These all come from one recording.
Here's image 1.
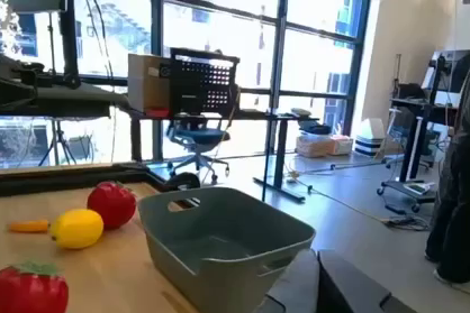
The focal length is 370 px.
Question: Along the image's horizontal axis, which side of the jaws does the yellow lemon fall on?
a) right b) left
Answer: b

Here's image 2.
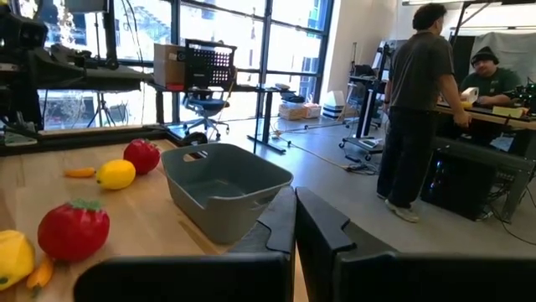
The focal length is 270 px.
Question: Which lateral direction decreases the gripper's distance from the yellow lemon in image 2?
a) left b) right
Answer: a

